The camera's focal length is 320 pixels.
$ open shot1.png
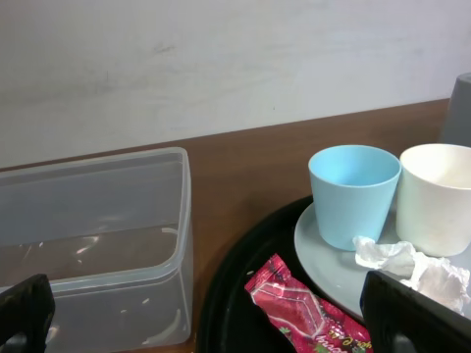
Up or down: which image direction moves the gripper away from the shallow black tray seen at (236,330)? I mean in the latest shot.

up

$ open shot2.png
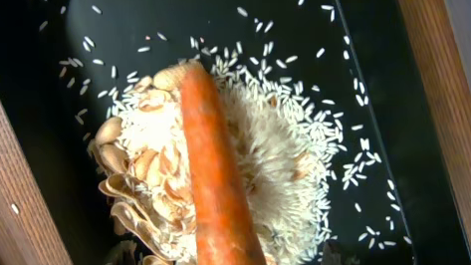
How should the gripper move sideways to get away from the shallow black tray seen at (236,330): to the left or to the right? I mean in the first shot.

left

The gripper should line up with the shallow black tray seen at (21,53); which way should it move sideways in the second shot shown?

left

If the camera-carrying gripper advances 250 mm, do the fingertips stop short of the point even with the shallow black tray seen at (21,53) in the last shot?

no

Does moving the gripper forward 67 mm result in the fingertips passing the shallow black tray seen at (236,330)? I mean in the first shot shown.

no

